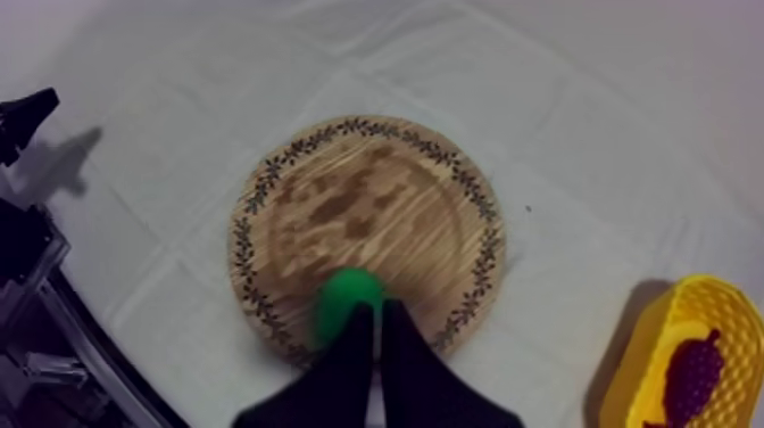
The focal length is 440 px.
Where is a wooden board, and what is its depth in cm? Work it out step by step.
Pixel: (370, 198)
Endpoints: (229, 248), (502, 227)
Size in pixels = √((502 − 229)² + (248 − 227)²) = 274 px
Physical size ≈ 30.3 cm
Distance = focal length × physical size / size in pixels = 440 × 30.3 / 274 = 48.7 cm
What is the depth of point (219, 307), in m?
0.451
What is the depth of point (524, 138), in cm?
53.4
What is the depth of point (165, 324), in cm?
44.0
